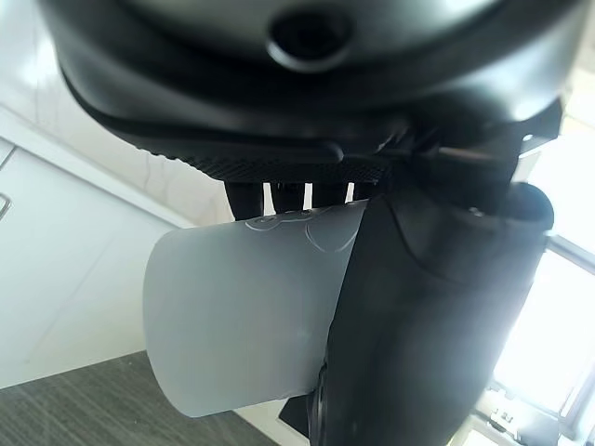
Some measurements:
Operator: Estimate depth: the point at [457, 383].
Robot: about 2.9 in
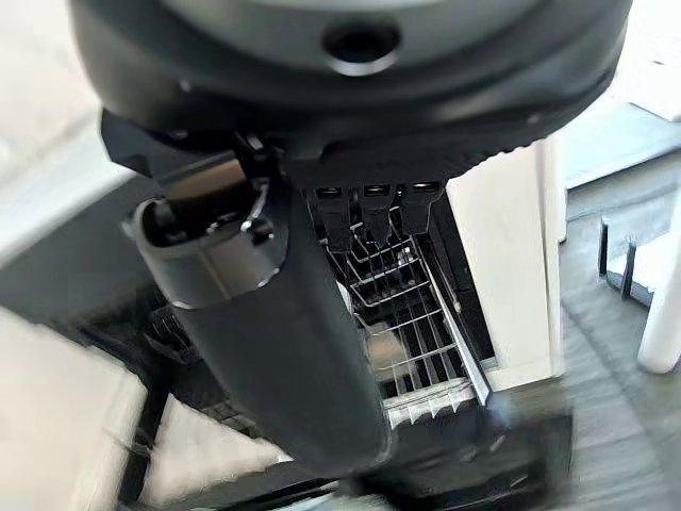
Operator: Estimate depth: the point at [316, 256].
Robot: about 3.1 in
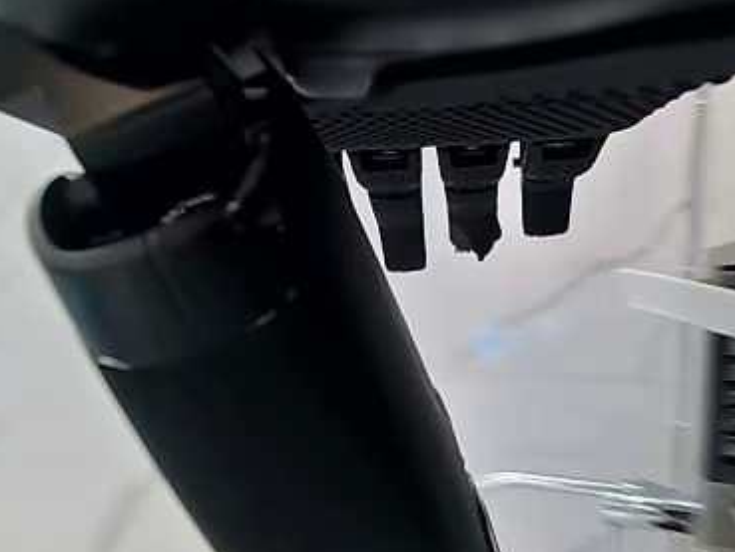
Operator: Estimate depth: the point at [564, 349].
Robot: about 32.4 in
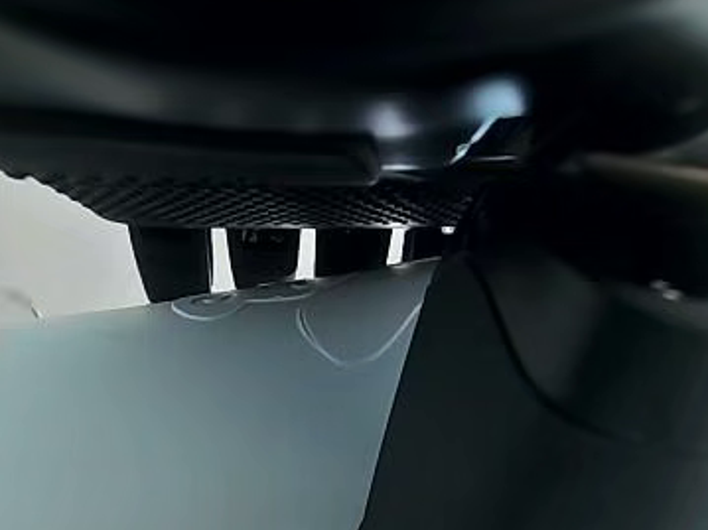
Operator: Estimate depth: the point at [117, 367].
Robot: about 3.5 in
